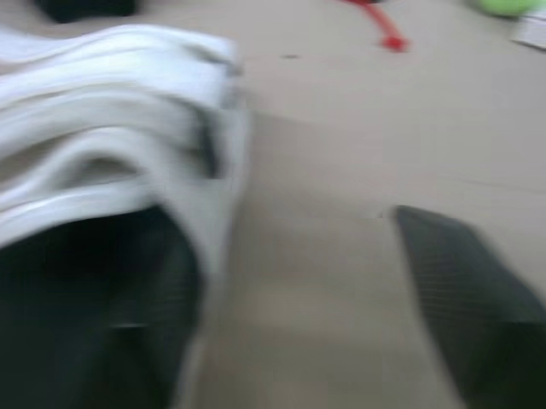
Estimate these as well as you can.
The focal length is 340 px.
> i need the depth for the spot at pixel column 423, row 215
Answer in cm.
8.8 cm, roughly.
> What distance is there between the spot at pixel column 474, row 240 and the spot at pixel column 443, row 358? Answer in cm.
About 2.8 cm apart.
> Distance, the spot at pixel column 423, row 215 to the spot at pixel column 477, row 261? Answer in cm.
That's roughly 2.3 cm.
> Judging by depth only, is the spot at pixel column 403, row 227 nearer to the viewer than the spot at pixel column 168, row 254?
no
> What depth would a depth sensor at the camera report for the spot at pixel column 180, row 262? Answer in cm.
The depth is 7.0 cm.
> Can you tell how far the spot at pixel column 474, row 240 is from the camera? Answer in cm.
I'd say 7.2 cm.
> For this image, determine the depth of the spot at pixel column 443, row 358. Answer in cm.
Roughly 7.5 cm.
